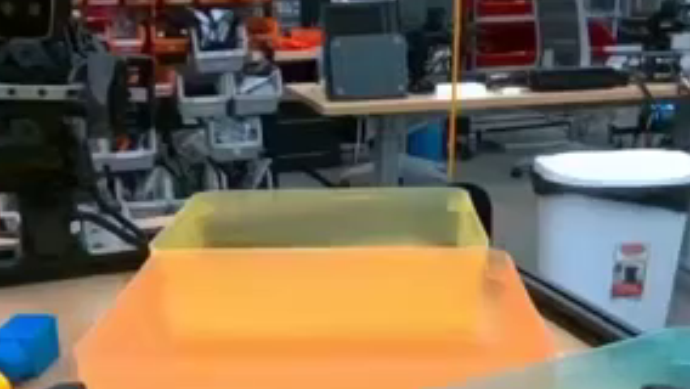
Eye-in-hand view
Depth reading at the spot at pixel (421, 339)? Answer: 1.9 feet
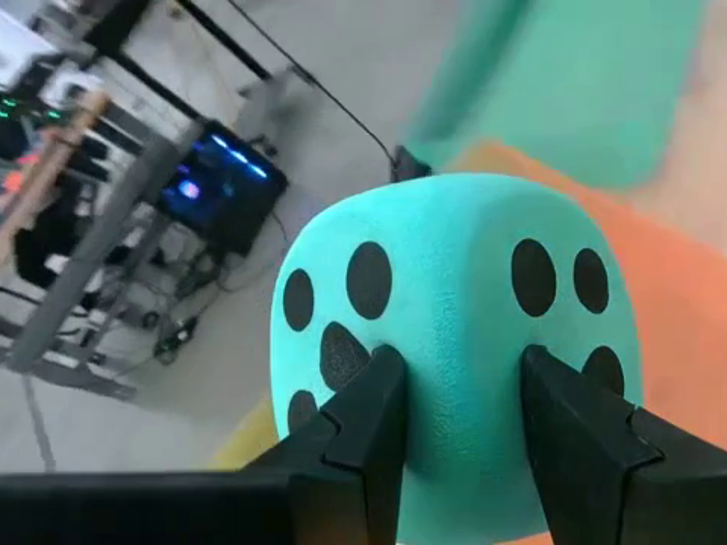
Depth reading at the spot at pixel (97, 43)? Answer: 7.8 feet
